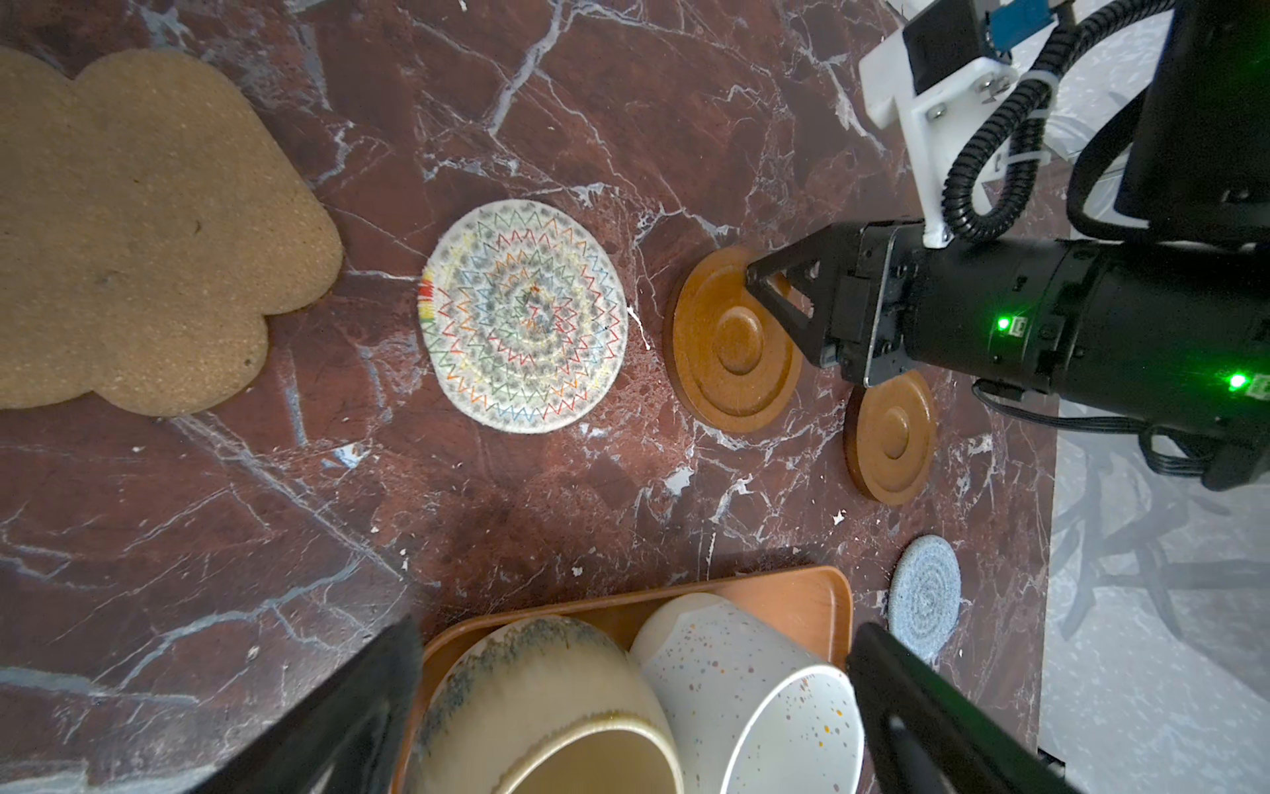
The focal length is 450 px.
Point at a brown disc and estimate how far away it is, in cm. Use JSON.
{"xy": [734, 359], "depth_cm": 28.8}
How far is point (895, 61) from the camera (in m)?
0.192
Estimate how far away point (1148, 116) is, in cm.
13.2
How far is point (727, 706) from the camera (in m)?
0.183
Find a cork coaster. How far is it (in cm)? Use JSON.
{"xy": [169, 235], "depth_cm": 15.9}
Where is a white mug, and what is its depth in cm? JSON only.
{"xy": [761, 706], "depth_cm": 17.7}
